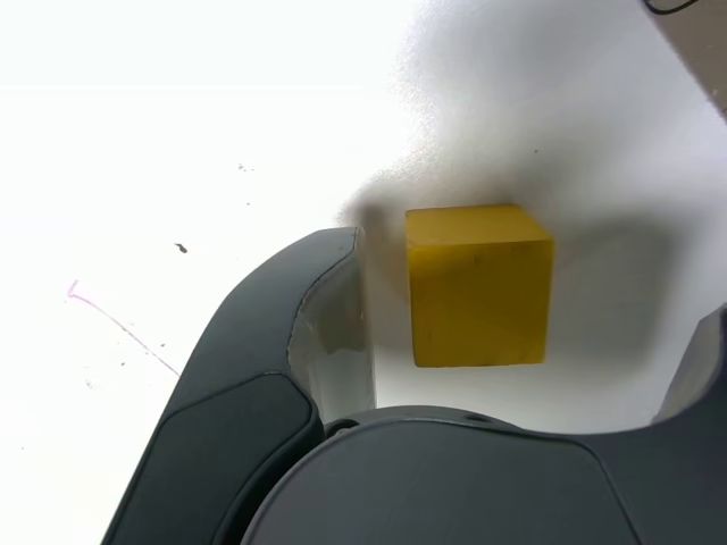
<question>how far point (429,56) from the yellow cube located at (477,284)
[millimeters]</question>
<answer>73 mm</answer>
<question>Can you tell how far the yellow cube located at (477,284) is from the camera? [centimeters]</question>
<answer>11.7 cm</answer>
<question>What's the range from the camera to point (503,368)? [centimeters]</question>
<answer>17.8 cm</answer>
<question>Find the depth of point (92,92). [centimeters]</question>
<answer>14.9 cm</answer>
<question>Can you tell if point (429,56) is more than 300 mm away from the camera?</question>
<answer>No</answer>
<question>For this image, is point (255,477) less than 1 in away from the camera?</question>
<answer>No</answer>
